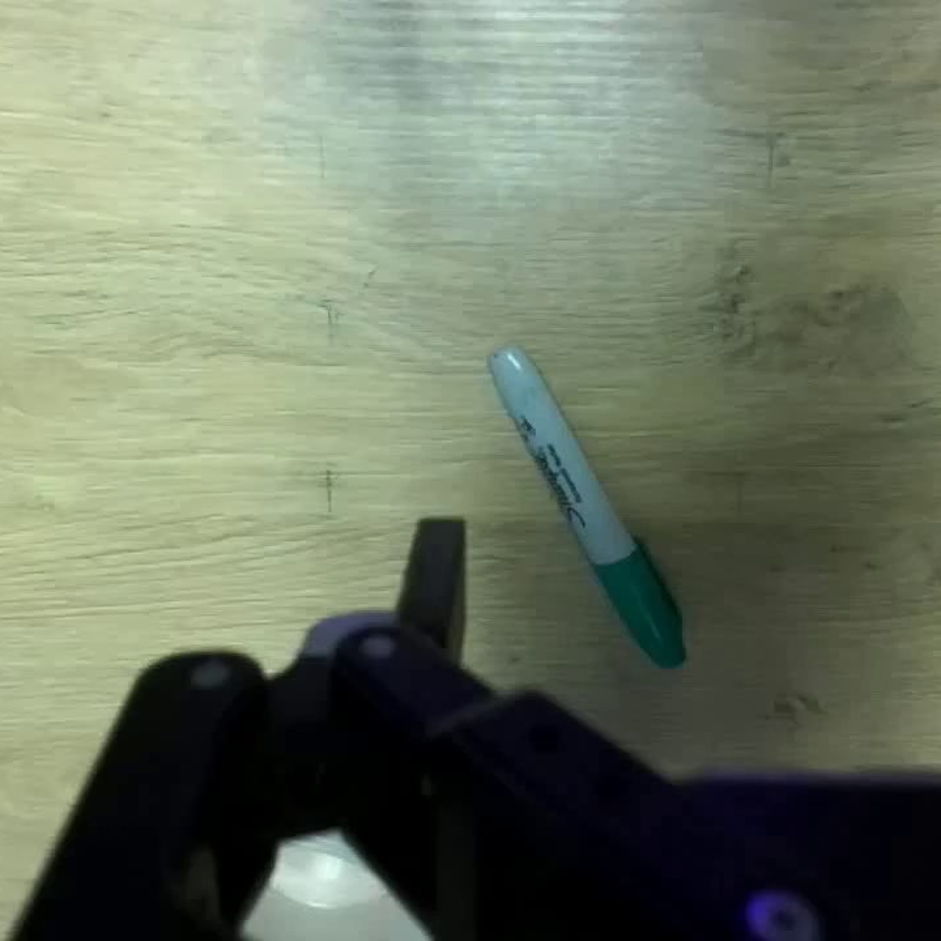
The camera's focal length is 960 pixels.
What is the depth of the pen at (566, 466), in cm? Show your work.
True size ~ 14.0 cm
Endpoints: (500, 349), (679, 664)
Size in pixels = sqrt((679 - 500)**2 + (664 - 349)**2) = 362 px
Distance from the camera = focal length * true size / size in pixels = 960 * 14.0 / 362 = 37.1 cm
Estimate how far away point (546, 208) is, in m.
0.329
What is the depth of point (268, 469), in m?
0.361
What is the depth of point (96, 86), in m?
0.319
